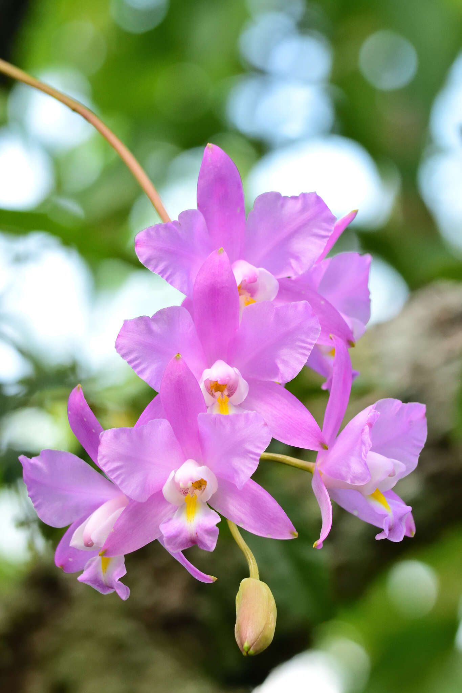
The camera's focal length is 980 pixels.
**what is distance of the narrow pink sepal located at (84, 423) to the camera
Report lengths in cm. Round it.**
32

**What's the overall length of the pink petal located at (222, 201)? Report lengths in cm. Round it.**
4

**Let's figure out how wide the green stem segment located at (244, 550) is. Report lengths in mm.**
2

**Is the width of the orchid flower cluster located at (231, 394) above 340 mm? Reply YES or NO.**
NO

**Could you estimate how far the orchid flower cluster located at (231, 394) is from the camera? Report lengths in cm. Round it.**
31

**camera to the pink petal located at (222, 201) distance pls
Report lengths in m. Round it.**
0.33

